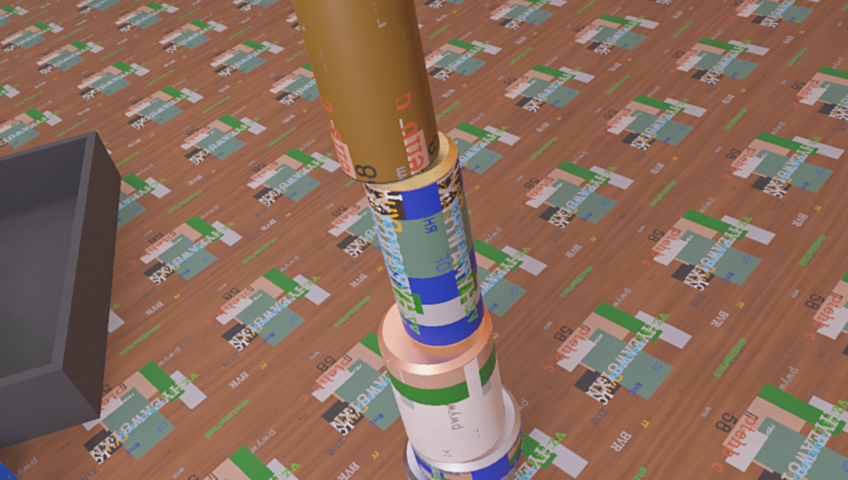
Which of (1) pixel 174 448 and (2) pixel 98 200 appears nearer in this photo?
(1) pixel 174 448

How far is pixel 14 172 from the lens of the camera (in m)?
0.959

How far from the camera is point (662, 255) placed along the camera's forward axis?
2.455ft

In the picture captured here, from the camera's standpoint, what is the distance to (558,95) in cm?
98.2

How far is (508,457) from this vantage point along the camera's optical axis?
0.550 metres

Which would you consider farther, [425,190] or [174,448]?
[174,448]

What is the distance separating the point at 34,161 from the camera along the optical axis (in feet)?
3.137

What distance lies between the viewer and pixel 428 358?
0.471 m

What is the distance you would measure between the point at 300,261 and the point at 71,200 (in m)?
0.363

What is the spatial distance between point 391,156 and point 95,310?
1.753 ft

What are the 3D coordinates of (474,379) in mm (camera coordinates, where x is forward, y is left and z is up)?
(483, -32, -88)

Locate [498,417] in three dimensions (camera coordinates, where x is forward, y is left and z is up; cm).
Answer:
(53.1, -5.2, -12.3)

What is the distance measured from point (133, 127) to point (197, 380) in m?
0.517

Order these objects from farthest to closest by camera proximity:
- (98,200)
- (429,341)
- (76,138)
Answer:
(76,138)
(98,200)
(429,341)

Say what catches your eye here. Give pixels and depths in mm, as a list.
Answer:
- can (445,391): 479 mm

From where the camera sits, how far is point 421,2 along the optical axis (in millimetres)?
1245

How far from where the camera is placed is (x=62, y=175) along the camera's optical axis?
3.207 ft

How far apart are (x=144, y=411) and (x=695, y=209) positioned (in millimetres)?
577
